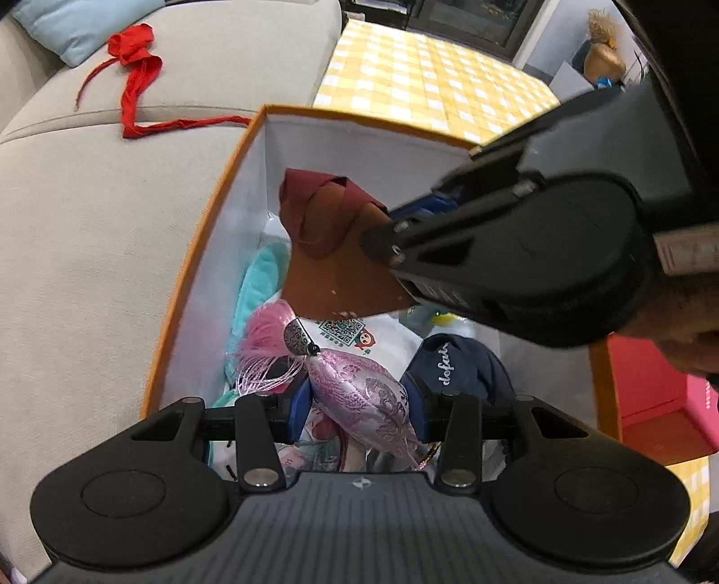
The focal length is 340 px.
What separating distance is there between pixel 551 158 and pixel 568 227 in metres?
0.03

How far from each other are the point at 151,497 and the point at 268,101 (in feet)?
1.52

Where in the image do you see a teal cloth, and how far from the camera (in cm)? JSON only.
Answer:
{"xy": [260, 279], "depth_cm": 23.9}

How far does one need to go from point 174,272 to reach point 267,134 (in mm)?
131

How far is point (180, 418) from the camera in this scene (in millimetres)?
82

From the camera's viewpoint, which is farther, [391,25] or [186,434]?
[391,25]

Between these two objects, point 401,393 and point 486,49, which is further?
point 486,49

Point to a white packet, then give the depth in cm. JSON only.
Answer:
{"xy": [359, 335], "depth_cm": 21.1}

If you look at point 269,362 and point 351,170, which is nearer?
point 269,362

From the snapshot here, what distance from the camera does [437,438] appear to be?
0.10 meters

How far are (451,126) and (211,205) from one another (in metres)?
0.42

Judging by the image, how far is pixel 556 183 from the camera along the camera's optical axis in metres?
0.07

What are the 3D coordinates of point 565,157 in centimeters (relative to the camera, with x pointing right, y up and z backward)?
(5.8, 4.1, -7.6)

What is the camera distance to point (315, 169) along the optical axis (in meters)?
0.25

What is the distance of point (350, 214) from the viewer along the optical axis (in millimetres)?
184

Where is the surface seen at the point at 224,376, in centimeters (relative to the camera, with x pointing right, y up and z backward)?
(-8.8, -4.9, -20.1)

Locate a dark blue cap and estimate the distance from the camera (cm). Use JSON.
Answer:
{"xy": [454, 368], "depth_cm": 21.9}

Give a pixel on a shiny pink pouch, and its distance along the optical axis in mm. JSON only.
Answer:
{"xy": [359, 391], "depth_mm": 123}

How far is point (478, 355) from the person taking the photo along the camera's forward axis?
232 millimetres

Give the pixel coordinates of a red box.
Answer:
(651, 395)

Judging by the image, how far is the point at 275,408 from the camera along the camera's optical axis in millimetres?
103

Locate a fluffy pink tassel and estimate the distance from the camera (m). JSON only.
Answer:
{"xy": [265, 346], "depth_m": 0.182}

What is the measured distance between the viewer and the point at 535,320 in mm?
65
